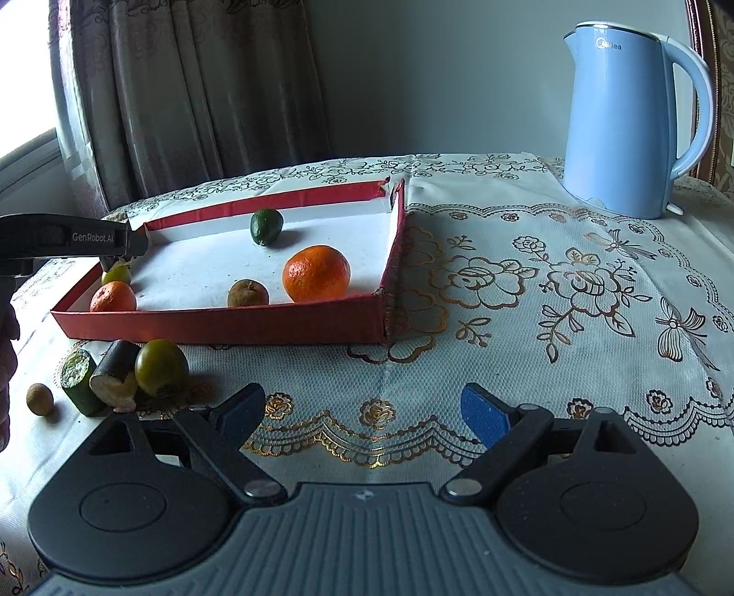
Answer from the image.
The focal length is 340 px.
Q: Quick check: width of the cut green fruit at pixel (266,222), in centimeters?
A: 3.0 centimeters
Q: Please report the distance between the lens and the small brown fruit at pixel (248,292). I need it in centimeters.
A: 21.2 centimeters
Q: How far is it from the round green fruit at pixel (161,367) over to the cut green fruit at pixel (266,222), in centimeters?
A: 17.7 centimeters
